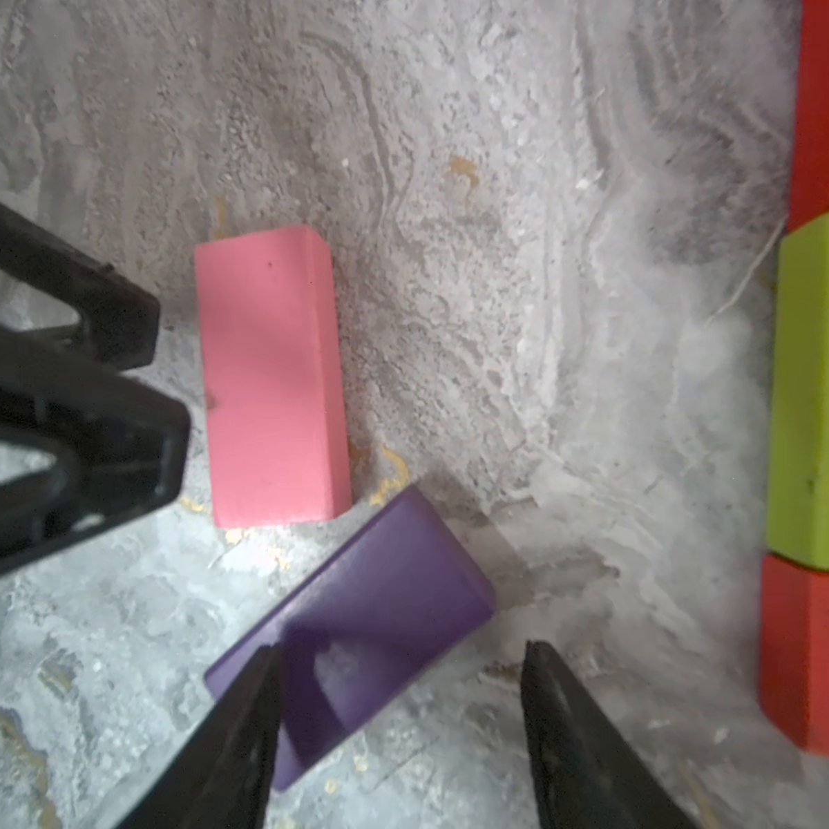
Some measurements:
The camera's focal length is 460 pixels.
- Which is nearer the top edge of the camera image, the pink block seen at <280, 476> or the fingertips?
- the pink block seen at <280, 476>
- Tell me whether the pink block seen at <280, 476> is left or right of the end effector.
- left
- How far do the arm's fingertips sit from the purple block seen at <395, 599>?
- around 0.6 inches
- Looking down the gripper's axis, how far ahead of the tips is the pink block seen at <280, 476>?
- around 0.7 inches
